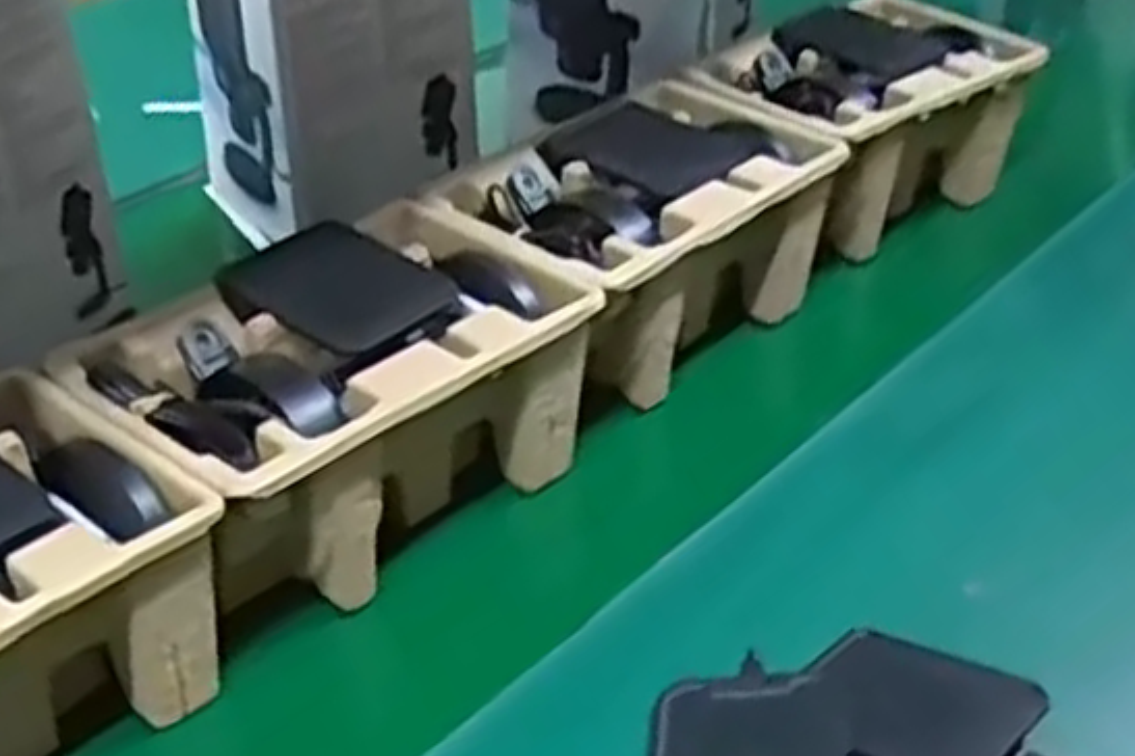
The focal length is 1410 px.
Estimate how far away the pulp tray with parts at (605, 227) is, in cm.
83.5
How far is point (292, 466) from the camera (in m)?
0.640
